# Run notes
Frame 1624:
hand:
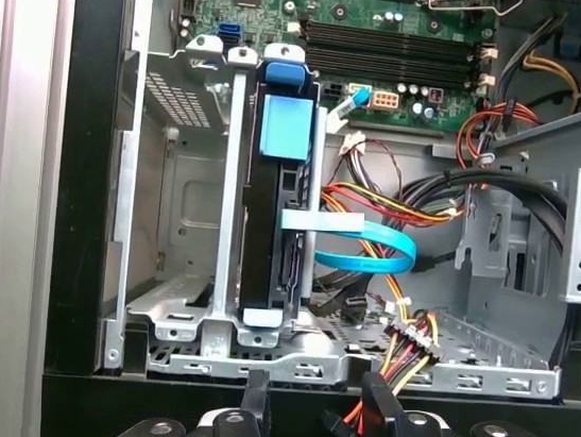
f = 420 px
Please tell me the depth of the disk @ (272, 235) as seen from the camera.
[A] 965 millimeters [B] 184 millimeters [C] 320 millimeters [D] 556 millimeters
B
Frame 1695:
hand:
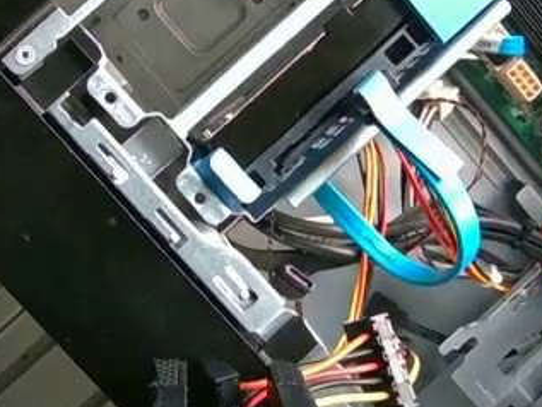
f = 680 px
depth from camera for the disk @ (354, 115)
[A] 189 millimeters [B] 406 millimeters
A
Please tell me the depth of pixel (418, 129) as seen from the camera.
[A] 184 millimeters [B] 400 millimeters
A
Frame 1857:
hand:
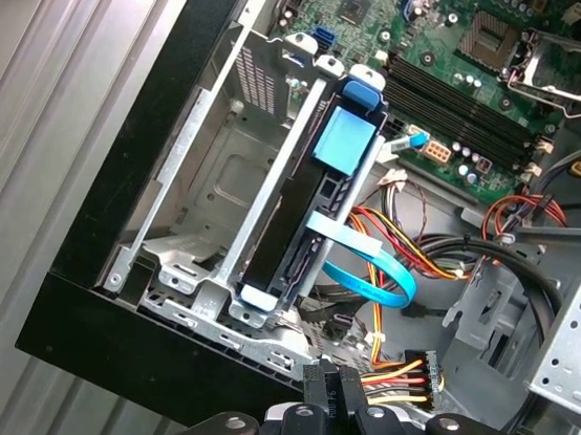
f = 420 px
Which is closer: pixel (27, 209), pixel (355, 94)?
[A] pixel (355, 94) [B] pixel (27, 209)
A
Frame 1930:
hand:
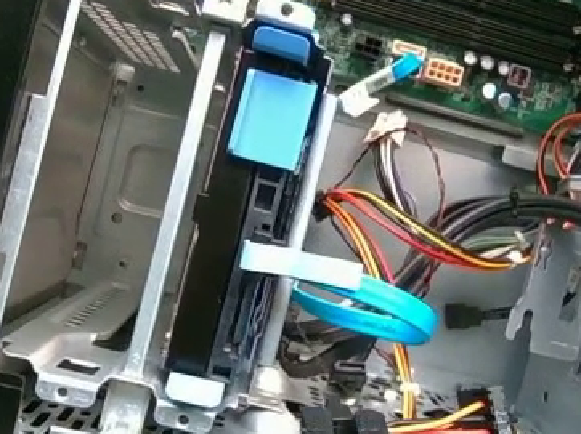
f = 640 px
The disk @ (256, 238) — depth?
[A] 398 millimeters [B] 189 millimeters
B
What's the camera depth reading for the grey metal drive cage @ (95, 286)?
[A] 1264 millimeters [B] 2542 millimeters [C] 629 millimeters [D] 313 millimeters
D
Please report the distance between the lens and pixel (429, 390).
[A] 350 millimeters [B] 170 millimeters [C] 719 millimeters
A
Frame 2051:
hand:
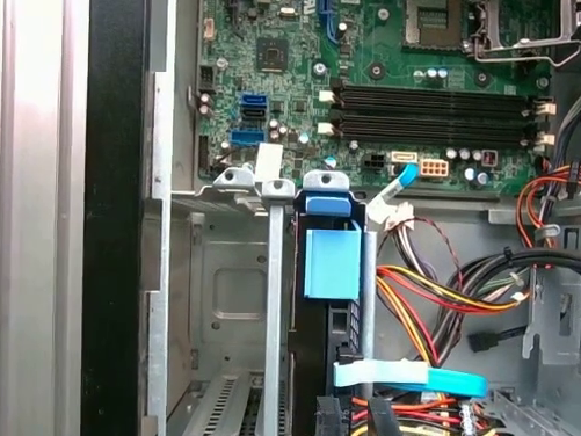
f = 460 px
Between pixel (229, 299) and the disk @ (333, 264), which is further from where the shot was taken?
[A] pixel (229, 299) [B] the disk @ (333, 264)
A
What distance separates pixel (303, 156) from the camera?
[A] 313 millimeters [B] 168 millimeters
A
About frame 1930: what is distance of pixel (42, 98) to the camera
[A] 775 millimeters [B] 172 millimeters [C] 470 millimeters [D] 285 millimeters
B
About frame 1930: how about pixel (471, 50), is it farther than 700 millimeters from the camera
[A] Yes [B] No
B
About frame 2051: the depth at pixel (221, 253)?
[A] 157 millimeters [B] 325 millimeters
B
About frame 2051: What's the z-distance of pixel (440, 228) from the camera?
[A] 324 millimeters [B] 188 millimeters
A
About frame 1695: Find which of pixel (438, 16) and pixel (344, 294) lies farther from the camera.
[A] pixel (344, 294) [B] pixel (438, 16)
A
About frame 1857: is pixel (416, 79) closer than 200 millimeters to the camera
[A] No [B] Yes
A
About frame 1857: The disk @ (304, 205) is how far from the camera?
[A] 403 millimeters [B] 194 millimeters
B
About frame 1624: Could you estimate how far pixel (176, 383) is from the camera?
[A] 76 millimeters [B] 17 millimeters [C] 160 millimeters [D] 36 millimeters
C
